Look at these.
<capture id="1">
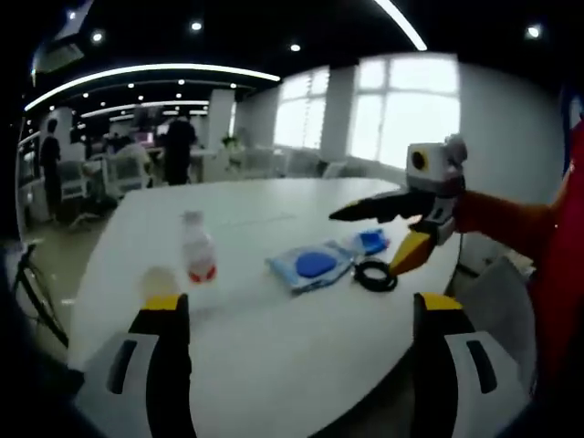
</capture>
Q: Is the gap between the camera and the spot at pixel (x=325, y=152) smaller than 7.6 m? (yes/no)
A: yes
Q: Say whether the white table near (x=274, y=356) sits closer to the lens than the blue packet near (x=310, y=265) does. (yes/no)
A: yes
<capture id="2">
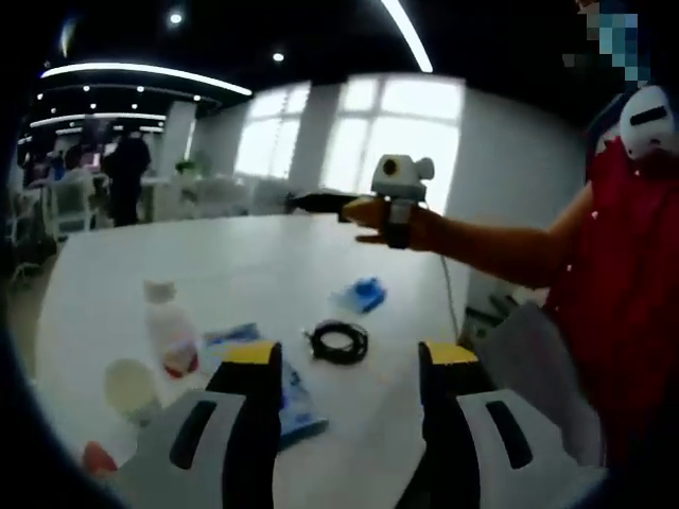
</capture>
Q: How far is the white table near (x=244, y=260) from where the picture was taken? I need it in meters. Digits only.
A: 0.66
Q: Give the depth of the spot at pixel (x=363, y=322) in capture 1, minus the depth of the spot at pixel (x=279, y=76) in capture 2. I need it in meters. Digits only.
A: -2.99
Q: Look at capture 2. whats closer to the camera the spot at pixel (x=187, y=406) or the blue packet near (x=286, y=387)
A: spot at pixel (x=187, y=406)
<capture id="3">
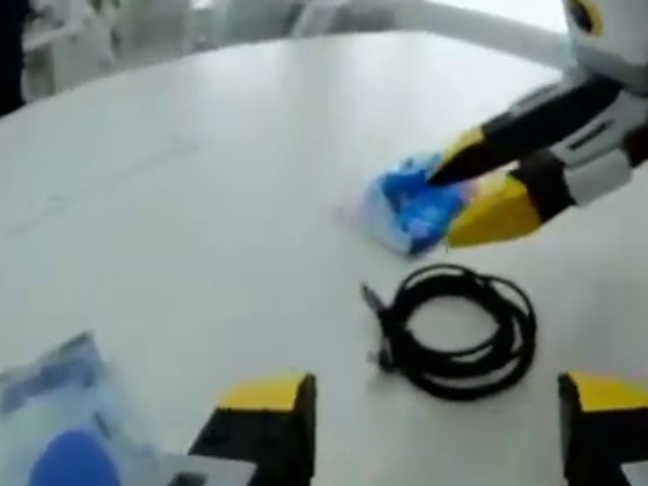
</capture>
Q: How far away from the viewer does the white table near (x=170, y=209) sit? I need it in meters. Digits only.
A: 0.37
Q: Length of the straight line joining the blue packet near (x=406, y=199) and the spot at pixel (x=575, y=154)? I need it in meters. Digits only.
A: 0.21
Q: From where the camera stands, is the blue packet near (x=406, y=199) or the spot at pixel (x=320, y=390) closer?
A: spot at pixel (x=320, y=390)
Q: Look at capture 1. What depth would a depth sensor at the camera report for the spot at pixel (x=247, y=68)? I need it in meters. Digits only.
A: 3.45
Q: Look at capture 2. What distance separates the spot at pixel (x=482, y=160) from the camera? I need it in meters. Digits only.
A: 2.02
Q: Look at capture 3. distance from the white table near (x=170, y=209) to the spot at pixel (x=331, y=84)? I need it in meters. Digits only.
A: 0.50
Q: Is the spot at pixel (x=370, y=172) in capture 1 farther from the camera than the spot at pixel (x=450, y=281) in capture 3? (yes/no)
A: yes
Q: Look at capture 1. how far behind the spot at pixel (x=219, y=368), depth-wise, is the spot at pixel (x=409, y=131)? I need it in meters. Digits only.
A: 1.97
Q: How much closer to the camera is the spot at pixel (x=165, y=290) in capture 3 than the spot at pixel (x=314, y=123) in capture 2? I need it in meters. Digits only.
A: 2.78
